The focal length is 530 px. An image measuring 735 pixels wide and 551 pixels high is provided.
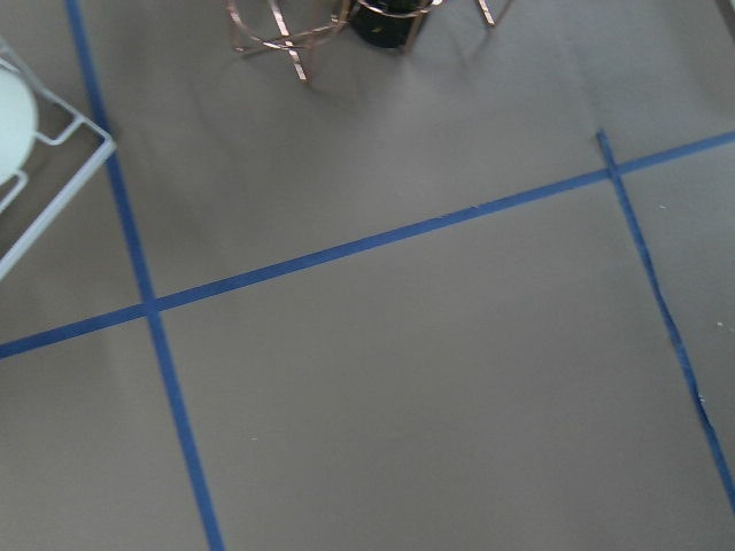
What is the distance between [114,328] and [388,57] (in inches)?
12.17

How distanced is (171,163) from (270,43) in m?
0.13

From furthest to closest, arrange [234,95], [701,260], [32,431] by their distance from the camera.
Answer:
[701,260]
[234,95]
[32,431]

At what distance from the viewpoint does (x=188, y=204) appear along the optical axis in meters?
0.41

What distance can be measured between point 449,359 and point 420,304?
1.94 inches

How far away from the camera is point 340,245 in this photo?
426 millimetres

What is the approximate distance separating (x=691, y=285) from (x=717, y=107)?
0.578 feet

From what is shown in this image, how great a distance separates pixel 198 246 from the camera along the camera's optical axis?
1.335 ft

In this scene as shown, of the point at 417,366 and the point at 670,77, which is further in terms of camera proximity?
the point at 670,77

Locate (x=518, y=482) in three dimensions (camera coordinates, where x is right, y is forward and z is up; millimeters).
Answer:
(119, 421, -161)

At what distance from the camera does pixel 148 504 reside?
0.38 m

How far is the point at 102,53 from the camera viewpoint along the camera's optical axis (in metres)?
0.42

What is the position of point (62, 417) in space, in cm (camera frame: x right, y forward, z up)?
(-21.5, 37.5, -9.8)

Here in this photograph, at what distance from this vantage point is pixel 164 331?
0.40 m

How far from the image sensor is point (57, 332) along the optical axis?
38.3 cm

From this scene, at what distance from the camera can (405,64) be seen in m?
0.46

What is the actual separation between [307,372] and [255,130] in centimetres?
19.6

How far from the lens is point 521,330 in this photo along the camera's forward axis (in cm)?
43.9

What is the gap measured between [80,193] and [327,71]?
216 millimetres

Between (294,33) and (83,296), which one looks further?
(294,33)

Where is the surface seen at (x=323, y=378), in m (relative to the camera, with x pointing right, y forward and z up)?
(-0.034, 0.408, -0.076)

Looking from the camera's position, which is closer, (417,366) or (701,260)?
(417,366)

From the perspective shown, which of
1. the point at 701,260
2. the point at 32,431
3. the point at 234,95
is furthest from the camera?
the point at 701,260
